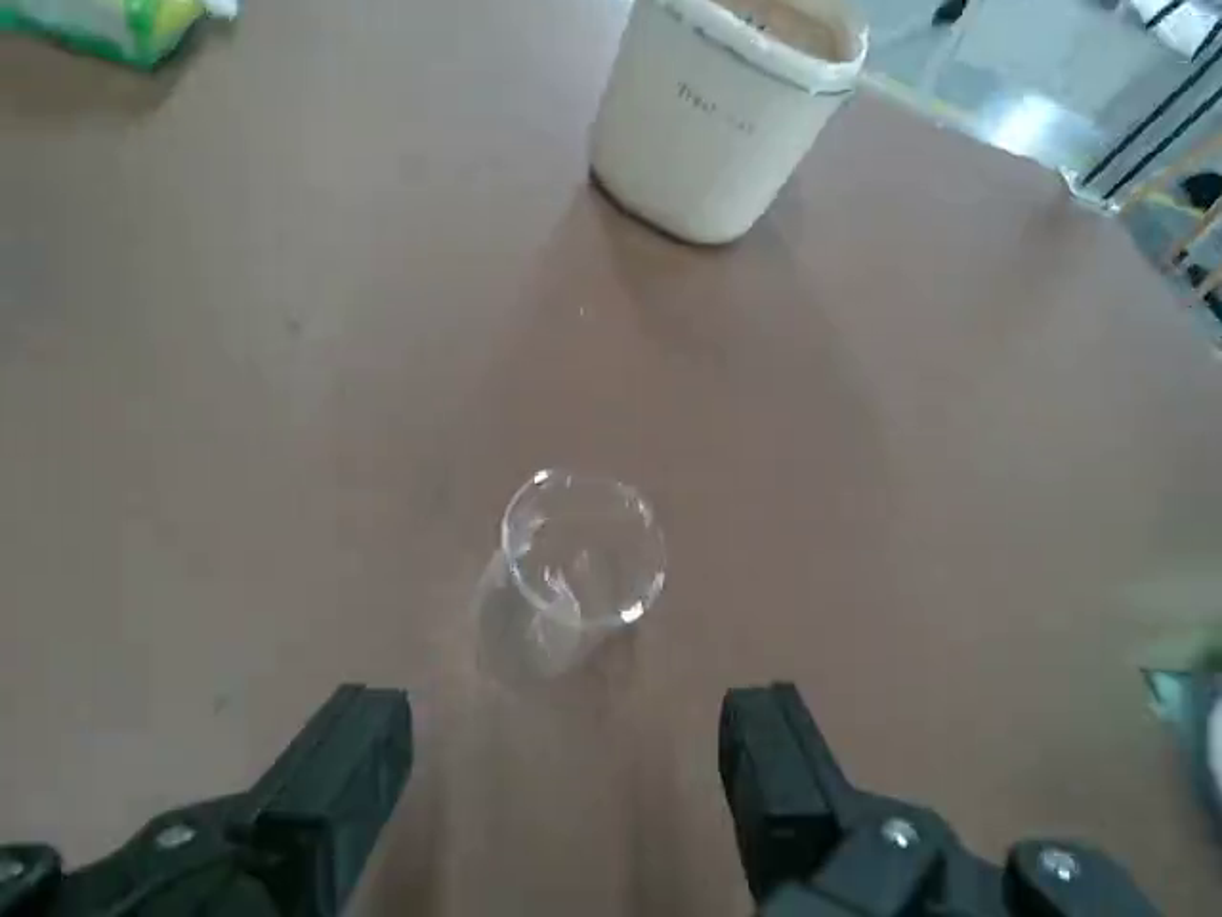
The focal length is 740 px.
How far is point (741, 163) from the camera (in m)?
0.43
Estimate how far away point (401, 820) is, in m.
0.25
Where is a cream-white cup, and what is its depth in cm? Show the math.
Position in the image: (718, 125)
Endpoints: (612, 70), (817, 139)
Size in pixels = sqrt((817 - 612)^2 + (139 - 70)^2) = 216 px
Real size: about 12.6 cm
Distance = focal length * real size / size in pixels = 740 * 12.6 / 216 = 43.2 cm
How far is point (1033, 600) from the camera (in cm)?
42.6
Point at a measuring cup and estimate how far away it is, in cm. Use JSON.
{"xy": [575, 574], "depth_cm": 32.7}
